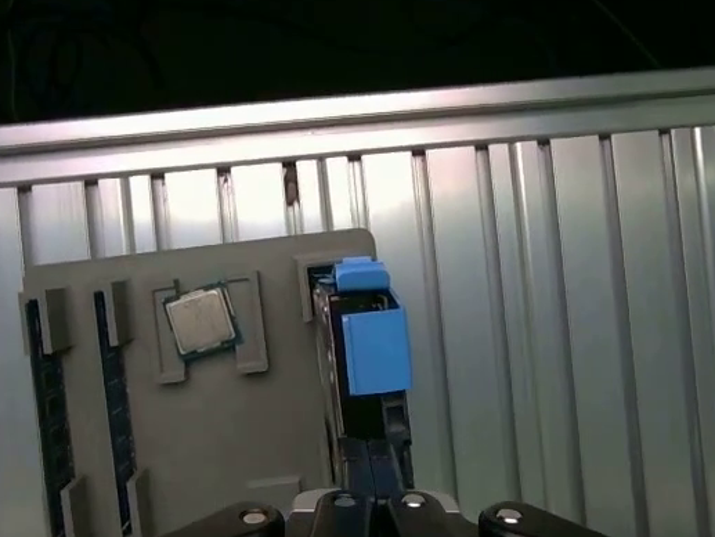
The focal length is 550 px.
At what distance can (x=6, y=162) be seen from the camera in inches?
12.33

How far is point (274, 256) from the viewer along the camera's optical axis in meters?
0.323

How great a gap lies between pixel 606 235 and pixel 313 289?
0.616ft

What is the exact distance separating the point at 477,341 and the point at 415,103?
5.94 inches

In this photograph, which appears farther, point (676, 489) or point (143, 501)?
point (676, 489)

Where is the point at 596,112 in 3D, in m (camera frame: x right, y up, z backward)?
(0.150, 0.098, -0.345)

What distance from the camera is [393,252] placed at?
0.336 m

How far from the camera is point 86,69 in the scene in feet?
3.534

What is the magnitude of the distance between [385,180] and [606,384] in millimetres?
188

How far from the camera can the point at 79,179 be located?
12.54 inches

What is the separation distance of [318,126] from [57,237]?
17.0cm

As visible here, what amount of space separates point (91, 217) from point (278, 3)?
931mm

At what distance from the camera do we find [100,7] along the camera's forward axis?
107.7 centimetres

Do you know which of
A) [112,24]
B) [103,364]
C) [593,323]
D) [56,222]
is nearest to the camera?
[103,364]

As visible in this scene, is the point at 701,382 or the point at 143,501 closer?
the point at 143,501

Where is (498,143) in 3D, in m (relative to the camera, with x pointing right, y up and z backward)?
(0.088, 0.078, -0.342)

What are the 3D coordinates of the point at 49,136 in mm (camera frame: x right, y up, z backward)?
(-183, 78, -312)

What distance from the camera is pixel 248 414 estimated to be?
0.322m

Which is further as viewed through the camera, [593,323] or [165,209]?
[593,323]

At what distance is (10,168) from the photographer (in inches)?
12.34

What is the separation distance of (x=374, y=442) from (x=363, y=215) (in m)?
0.186

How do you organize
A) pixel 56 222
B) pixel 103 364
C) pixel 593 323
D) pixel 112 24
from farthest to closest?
1. pixel 112 24
2. pixel 593 323
3. pixel 56 222
4. pixel 103 364

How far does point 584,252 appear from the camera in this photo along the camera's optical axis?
347 millimetres
